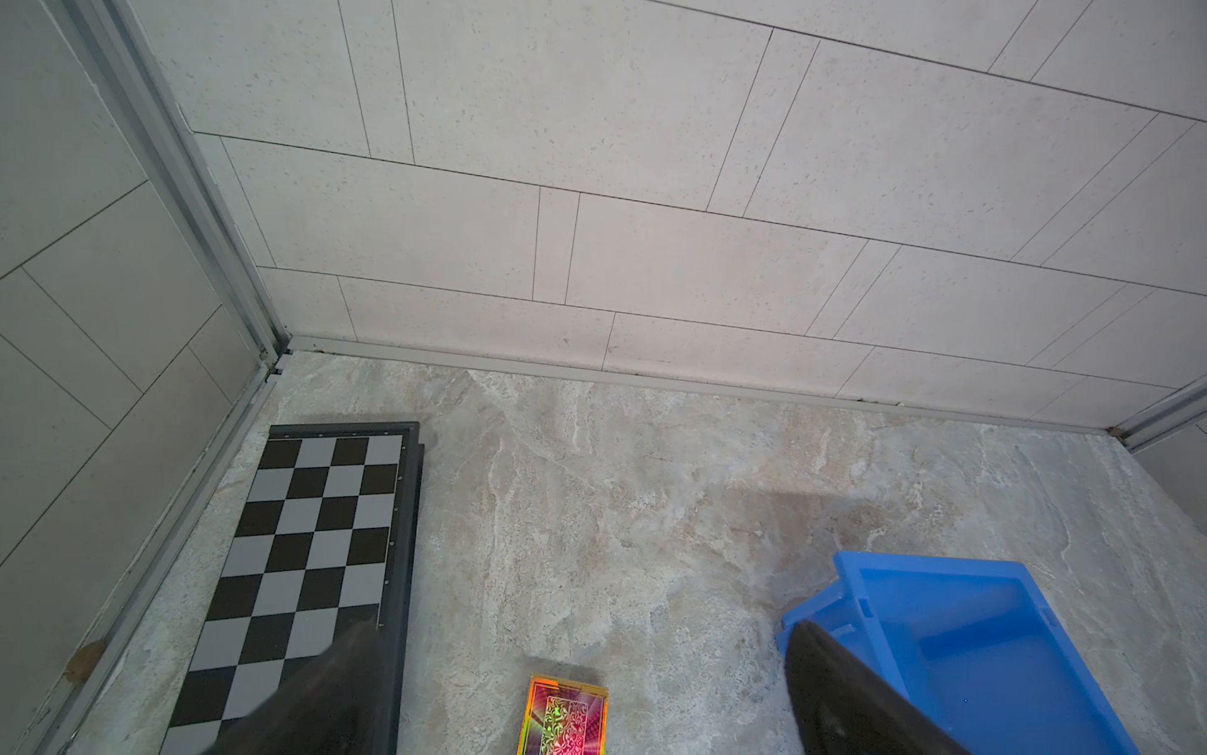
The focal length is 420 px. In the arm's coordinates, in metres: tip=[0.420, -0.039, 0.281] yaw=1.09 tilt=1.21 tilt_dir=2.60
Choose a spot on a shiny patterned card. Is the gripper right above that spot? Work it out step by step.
Shiny patterned card: at (567, 706)
Where the gripper would land: (534, 735)
Gap right in the picture ≈ 0.022 m
Gap up in the picture ≈ 0.015 m
Picture right, in the arm's axes = (cos(yaw), sin(yaw)) = (cos(1.09), sin(1.09)) = (0.462, 0.887)
Picture up, in the arm's axes = (-sin(yaw), cos(yaw)) = (-0.887, 0.462)
Move = gap right × picture right + gap up × picture up = 0.022 × (0.462, 0.887) + 0.015 × (-0.887, 0.462) = (-0.003, 0.026) m
Target = tip + move = (0.420, -0.039) + (-0.003, 0.026) = (0.417, -0.013) m
Distance to move = √((-0.003)² + 0.026²) = 0.026 m
Lined up (within 0.02 m)? 0.026 ≥ 0.02, so no
